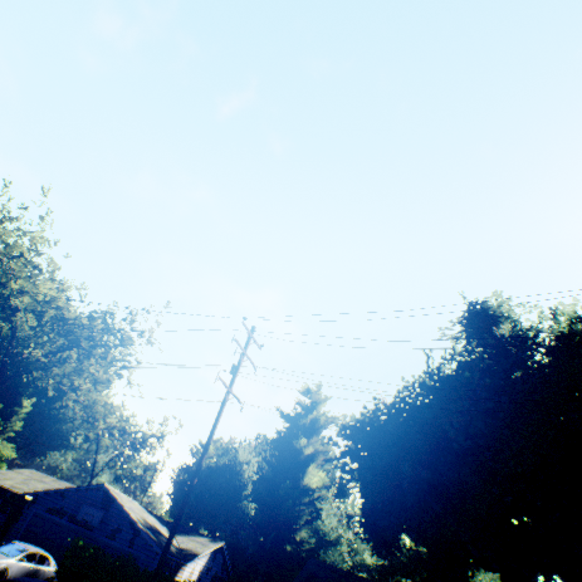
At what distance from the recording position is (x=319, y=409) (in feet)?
152

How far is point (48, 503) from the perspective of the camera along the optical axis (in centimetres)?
2513

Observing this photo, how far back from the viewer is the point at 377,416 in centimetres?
3686

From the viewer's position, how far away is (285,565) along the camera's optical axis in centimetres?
3532

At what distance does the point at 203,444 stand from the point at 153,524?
44.5 metres

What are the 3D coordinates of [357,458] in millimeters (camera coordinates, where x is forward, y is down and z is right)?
(33380, 13799, 5262)

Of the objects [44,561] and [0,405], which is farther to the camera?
[0,405]

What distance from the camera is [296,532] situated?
129 feet

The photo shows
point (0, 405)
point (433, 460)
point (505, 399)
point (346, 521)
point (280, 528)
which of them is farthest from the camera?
point (346, 521)

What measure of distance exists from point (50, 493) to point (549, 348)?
3905 centimetres

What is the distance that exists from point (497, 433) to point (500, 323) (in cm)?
1329

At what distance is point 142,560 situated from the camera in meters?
22.4

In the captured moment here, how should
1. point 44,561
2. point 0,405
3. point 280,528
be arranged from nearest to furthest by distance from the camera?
point 44,561 < point 280,528 < point 0,405

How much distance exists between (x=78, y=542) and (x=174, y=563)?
13224mm

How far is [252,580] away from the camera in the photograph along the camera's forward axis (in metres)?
35.1

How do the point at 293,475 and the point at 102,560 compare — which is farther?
the point at 293,475

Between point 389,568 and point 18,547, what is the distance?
203ft

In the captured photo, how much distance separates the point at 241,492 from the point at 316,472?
19.4 metres

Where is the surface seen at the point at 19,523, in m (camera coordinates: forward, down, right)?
(24.47, 15.42, -18.02)

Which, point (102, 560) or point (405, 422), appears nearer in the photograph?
point (102, 560)

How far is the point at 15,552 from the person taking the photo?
16809mm

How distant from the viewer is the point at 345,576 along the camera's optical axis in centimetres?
2781

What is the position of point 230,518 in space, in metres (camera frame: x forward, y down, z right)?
(54.21, 31.59, -8.60)
